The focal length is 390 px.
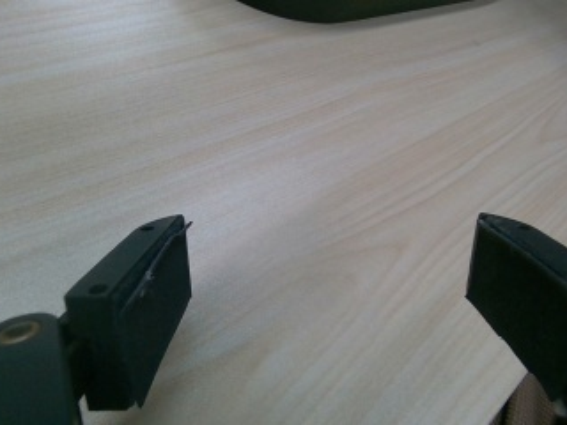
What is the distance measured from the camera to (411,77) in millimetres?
219

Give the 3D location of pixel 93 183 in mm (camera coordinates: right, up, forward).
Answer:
(-66, 10, 134)

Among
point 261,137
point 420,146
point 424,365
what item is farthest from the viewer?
point 420,146

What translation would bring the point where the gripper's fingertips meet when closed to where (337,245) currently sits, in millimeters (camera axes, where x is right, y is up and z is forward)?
(9, -6, 40)

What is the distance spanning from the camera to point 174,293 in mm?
86

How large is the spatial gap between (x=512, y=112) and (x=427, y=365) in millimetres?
177

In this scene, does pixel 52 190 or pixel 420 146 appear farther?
pixel 420 146

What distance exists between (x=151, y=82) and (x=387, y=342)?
140 millimetres

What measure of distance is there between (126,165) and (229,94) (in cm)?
5.7

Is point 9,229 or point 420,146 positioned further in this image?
point 420,146

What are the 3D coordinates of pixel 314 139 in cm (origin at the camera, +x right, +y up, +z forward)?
(1.4, 3.3, 17.5)

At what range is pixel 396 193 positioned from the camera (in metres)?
0.175

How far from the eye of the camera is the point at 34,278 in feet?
0.380

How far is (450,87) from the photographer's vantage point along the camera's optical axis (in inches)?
8.92

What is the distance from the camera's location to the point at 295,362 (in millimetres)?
127

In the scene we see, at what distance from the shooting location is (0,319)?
10.9 centimetres

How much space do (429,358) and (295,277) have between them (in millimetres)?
60

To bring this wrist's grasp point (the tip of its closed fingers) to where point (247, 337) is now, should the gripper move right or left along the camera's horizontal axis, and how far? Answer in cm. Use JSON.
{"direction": "left", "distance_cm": 2.4}

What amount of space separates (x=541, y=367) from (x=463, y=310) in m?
0.086

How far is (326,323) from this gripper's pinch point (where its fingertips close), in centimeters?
4.0

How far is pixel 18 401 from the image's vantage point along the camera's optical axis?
4.8 cm

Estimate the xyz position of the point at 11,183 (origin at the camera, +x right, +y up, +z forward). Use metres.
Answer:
(-0.088, 0.009, 0.126)

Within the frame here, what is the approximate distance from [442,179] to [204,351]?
0.450 ft

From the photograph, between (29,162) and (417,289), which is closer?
(29,162)

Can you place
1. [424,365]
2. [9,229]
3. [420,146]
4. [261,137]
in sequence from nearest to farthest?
[9,229], [424,365], [261,137], [420,146]

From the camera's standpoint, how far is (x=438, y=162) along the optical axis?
0.634ft

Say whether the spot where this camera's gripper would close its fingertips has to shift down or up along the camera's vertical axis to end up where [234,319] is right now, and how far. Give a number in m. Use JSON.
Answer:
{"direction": "down", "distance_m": 0.028}
